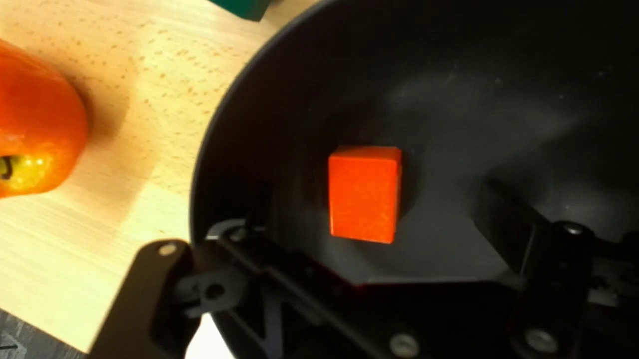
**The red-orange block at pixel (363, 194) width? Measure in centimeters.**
around 3.1 cm

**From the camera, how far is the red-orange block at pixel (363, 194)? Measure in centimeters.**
around 15.5 cm

